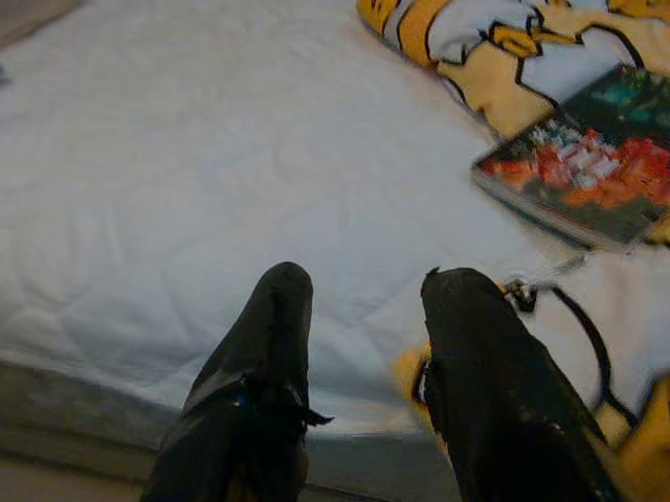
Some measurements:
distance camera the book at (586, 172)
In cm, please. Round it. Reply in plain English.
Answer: Along the camera's viewing axis, the book at (586, 172) is 31 cm out.
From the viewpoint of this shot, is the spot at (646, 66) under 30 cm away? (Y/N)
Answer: N
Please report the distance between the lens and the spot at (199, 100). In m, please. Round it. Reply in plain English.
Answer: The depth of the spot at (199, 100) is 0.56 m.
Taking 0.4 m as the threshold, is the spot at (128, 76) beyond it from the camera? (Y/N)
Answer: Y
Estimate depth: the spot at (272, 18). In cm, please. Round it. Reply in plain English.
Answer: From the lens, the spot at (272, 18) is about 76 cm away.
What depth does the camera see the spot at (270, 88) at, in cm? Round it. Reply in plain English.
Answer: Relative to the camera, the spot at (270, 88) sits at a depth of 55 cm.
